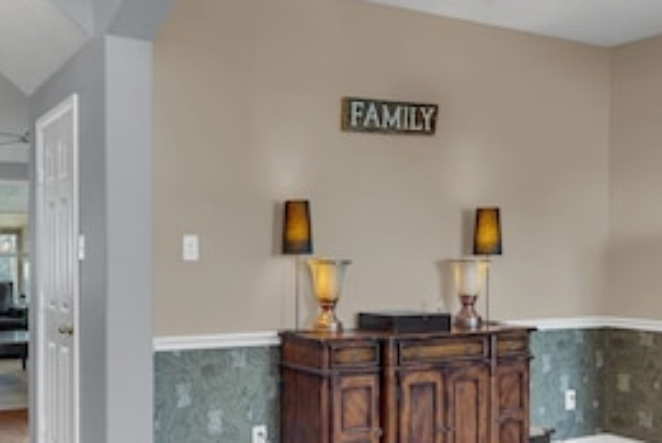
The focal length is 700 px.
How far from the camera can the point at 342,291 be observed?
394 centimetres

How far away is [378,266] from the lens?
4.11 meters

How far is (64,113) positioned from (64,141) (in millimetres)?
145

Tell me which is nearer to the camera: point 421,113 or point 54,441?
point 54,441

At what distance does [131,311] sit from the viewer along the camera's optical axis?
2.96m

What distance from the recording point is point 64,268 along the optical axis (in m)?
3.44

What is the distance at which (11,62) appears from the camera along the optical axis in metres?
3.74

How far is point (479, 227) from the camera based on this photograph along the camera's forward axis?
441cm

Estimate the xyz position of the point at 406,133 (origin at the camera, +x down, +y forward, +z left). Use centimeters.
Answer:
(-49, 423, -37)

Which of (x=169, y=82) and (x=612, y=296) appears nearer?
(x=169, y=82)

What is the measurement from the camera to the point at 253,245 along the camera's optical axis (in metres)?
3.60

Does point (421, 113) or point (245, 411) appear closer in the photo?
point (245, 411)

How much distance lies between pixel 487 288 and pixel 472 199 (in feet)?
1.83

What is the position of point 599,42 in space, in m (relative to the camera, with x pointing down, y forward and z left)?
(-1.15, 5.20, -1.65)

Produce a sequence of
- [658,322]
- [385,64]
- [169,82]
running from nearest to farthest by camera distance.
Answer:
[169,82] → [385,64] → [658,322]

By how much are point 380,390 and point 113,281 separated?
146 cm

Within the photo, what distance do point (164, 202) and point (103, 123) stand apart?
522mm

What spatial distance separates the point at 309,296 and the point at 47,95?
72.7 inches

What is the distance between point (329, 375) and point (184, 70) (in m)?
1.64

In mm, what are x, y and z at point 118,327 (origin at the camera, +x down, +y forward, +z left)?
(466, 2926, 937)

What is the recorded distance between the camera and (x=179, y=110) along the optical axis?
336 cm

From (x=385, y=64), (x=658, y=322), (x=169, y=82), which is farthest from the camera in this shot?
(x=658, y=322)

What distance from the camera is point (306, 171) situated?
3.82 meters
